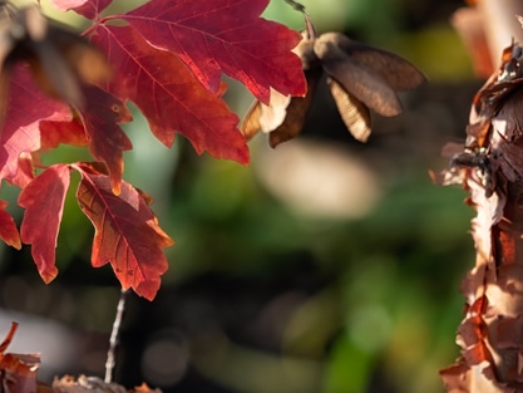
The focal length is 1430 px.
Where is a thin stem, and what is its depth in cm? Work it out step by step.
Pixel: (114, 338)
Opposite edges: (105, 382), (126, 289)
Size in the image = sqrt((126 - 105)^2 + (382 - 289)^2) = 95 px
True size: about 2.7 cm
Distance = focal length * true size / size in the image = 1430 * 2.7 / 95 = 40.6 cm
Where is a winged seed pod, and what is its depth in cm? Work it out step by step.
Pixel: (345, 83)
Opposite edges: (242, 122), (412, 64)
Size in the image = sqrt((412 - 242)^2 + (122 - 64)^2) = 180 px
True size: about 4.6 cm
Distance = focal length * true size / size in the image = 1430 * 4.6 / 180 = 36.5 cm
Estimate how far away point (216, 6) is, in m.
0.331
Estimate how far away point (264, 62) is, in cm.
33.2
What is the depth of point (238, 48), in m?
0.331
